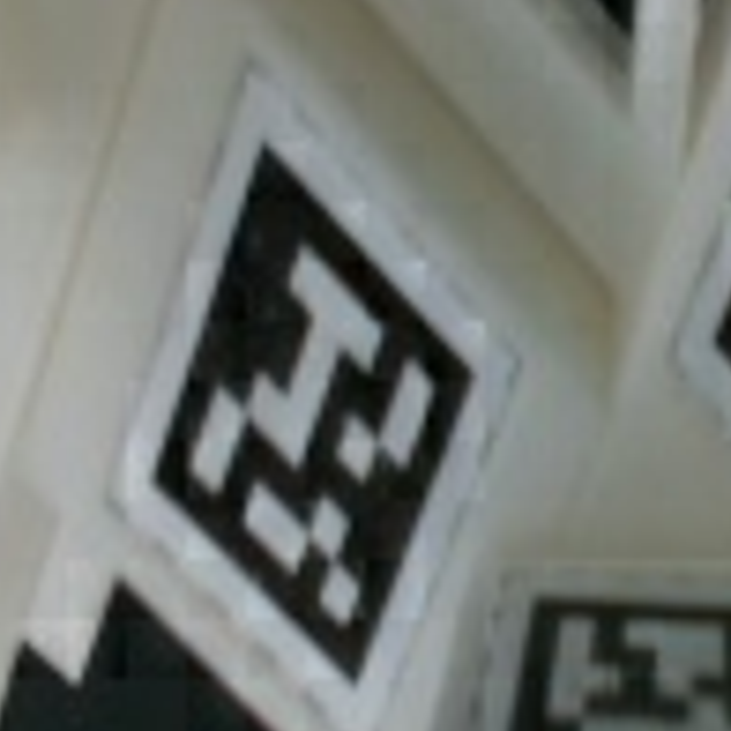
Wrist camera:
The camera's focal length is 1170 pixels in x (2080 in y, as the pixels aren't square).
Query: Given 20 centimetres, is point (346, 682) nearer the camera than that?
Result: Yes.
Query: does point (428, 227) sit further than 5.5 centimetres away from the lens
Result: Yes.
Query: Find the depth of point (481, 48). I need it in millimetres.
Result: About 99 millimetres.
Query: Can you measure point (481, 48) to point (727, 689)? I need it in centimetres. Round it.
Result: About 4 centimetres.
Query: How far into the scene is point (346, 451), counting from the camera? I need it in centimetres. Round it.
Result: About 10 centimetres.
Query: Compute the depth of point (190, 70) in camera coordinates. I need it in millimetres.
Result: About 96 millimetres.
